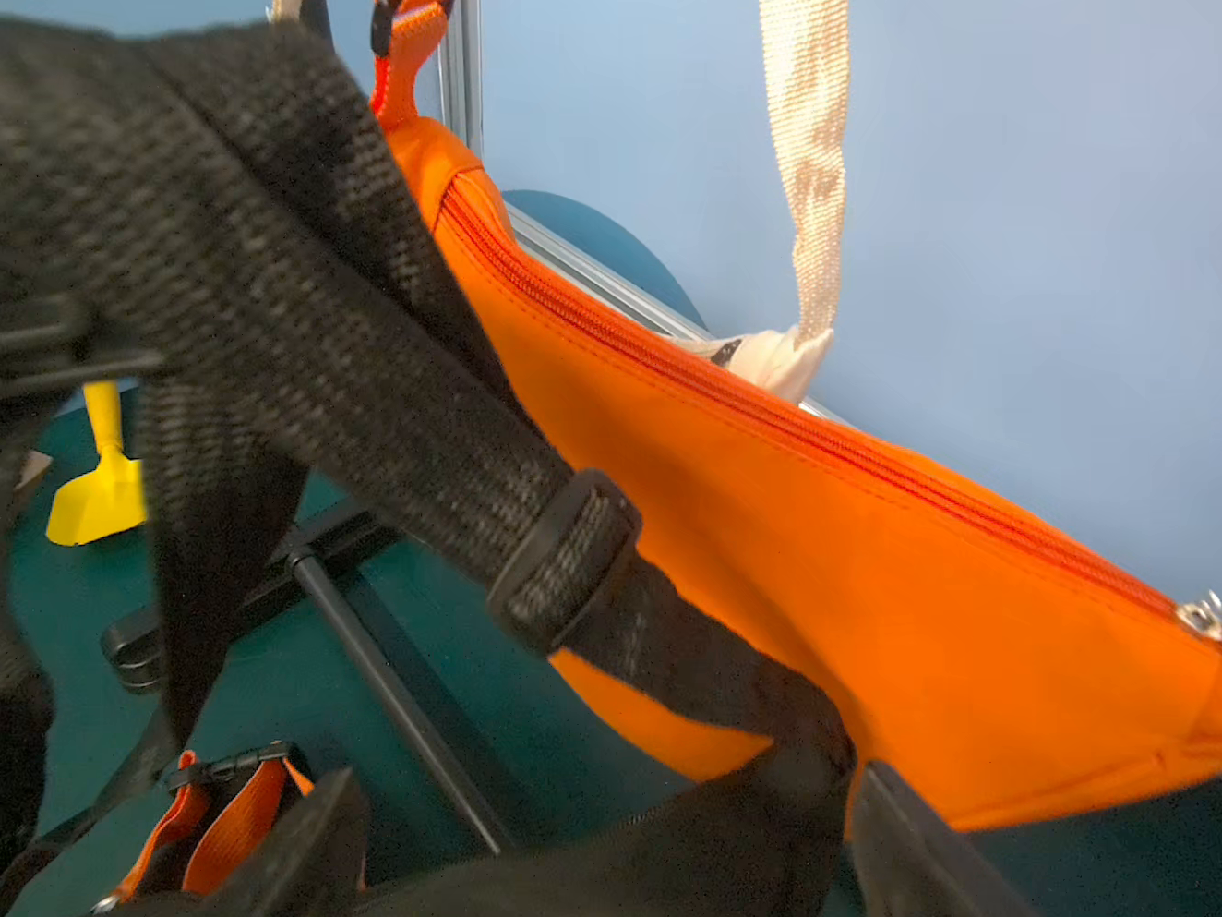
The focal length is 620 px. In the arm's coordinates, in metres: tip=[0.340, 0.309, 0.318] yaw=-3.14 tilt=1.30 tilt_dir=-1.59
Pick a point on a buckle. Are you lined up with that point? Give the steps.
Buckle: at (210, 772)
Spot straight below the gripper: below the picture
Error right in the picture ≈ -0.186 m
Error up in the picture ≈ 0.111 m
Picture right, in the arm's axes = (cos(yaw), sin(yaw)) = (cos(-3.14), sin(-3.14)) = (-1.000, -0.002)
Picture up, in the arm's axes = (-sin(yaw), cos(yaw)) = (0.002, -1.000)
Move = error right × picture right + error up × picture up = -0.186 × (-1.000, -0.002) + 0.111 × (0.002, -1.000) = (0.186, -0.111) m
New position = tip + move = (0.340, 0.309) + (0.186, -0.111) = (0.526, 0.198) m
Length of the move = √(0.186² + (-0.111)²) = 0.217 m
Lined up (within 0.02 m)? 0.217 ≥ 0.02, so no
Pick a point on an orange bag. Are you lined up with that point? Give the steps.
Orange bag: at (1041, 691)
Spot straight below the gripper: below the picture
Error right in the picture ≈ 0.131 m
Error up in the picture ≈ 0.058 m
Picture right, in the arm's axes = (cos(yaw), sin(yaw)) = (cos(-3.14), sin(-3.14)) = (-1.000, -0.002)
Picture up, in the arm's axes = (-sin(yaw), cos(yaw)) = (0.002, -1.000)
Move = error right × picture right + error up × picture up = 0.131 × (-1.000, -0.002) + 0.058 × (0.002, -1.000) = (-0.131, -0.058) m
New position = tip + move = (0.340, 0.309) + (-0.131, -0.058) = (0.209, 0.251) m
Length of the move = √((-0.131)² + (-0.058)²) = 0.143 m
Lined up (within 0.02 m)? 0.143 ≥ 0.02, so no
